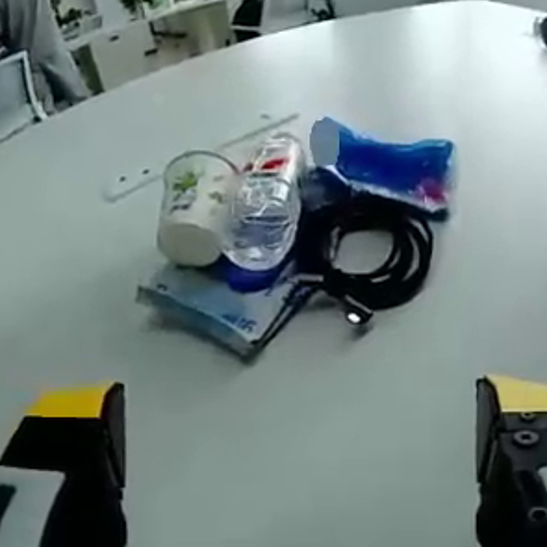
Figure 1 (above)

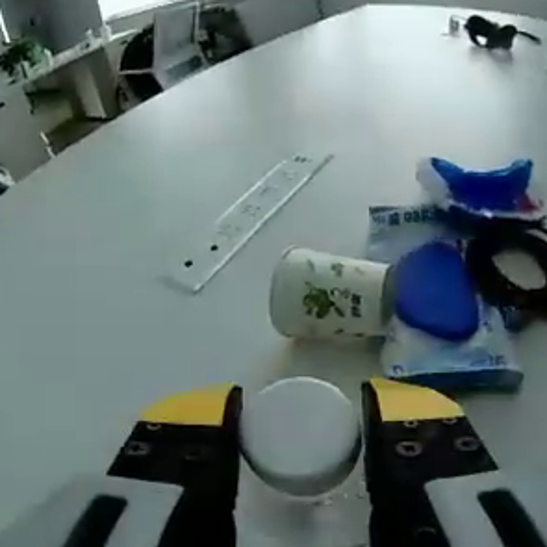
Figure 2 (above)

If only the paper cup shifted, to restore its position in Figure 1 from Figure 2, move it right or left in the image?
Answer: Left.
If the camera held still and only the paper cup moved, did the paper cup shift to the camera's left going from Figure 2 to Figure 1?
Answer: Yes.
